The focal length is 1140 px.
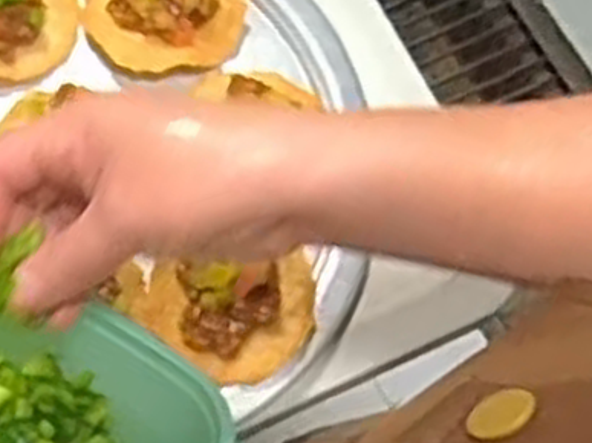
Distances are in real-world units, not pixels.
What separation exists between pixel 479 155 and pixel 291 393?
0.674ft

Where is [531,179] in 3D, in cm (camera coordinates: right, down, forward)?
(7.4, -1.3, 38.8)

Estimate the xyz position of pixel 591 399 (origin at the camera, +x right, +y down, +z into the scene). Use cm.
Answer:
(6.1, 3.8, 25.1)

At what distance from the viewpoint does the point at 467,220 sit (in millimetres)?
391

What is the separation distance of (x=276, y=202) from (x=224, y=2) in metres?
0.26

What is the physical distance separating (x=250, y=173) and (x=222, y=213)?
1.6 cm

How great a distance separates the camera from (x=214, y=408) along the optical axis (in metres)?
0.45

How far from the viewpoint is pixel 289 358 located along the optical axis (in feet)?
1.80

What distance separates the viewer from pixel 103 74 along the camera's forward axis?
591 millimetres

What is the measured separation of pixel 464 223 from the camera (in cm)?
39.1

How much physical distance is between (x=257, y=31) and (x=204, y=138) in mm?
248

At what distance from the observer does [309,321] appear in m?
0.55

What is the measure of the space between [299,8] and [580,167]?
275 mm

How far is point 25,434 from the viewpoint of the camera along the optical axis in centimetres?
46.9

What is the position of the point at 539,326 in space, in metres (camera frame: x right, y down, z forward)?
(0.058, 0.026, 0.290)

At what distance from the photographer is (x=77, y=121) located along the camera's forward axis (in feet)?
1.27

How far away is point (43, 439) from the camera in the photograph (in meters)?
0.47
